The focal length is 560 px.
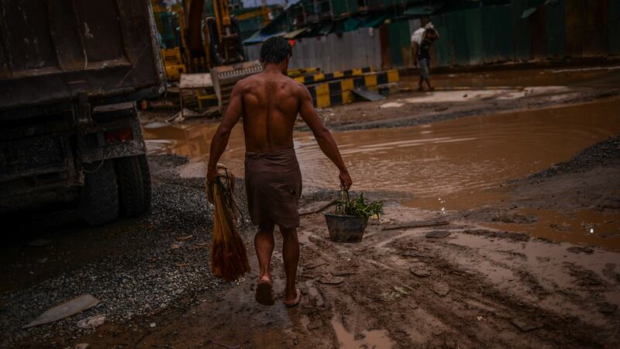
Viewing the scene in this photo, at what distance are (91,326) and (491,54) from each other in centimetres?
2008

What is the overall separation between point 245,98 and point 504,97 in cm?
1041

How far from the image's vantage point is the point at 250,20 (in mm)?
46062

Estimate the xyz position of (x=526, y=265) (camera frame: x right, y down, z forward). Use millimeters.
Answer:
(1620, 681, 4203)

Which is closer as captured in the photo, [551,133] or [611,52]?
[551,133]

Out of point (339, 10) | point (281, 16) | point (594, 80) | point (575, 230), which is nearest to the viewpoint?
point (575, 230)

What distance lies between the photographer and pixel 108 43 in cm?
486

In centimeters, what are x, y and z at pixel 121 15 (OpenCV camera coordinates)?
(-162, -137, 483)

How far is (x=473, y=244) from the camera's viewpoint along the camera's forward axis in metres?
4.73

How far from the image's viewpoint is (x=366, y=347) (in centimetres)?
342

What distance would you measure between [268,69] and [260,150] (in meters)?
0.56

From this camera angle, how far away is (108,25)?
4.84m

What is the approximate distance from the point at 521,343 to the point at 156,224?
4116 mm

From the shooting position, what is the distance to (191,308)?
4.10m

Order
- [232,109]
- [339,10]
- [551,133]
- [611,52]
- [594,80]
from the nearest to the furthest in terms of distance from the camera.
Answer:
[232,109], [551,133], [594,80], [611,52], [339,10]

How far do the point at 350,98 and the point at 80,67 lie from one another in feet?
37.5

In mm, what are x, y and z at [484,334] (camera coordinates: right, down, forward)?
(1046, 958, 3363)

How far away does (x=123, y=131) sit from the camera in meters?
5.56

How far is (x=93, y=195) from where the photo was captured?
5801 millimetres

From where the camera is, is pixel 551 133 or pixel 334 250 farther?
pixel 551 133

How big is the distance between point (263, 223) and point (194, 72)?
1502 cm

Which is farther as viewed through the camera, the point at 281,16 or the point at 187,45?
the point at 281,16

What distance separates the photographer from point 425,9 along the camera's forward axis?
2536 cm
